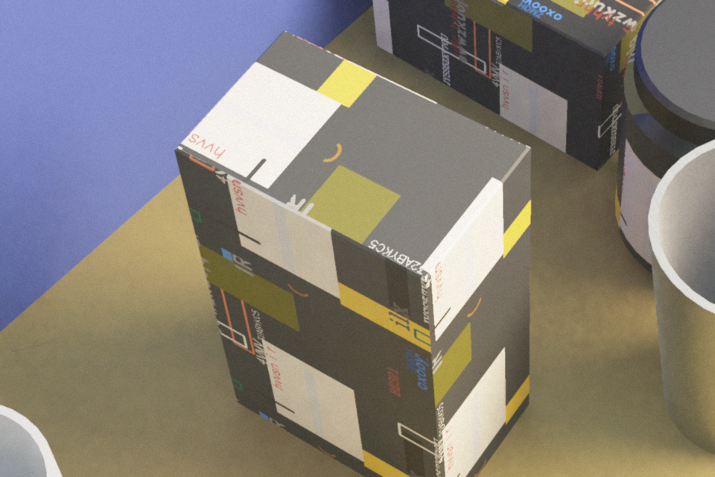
Question: I'm wondering how far the spot at [547, 260] is from the box seen at [365, 263]. In cm, please.
Answer: 19.1 cm.

Question: Let me know the depth of the box seen at [365, 263]. In cm, please.
Answer: 54.4 cm.

Question: How far does the camera sit from the spot at [253, 19] in cm?
Answer: 74.0 cm.

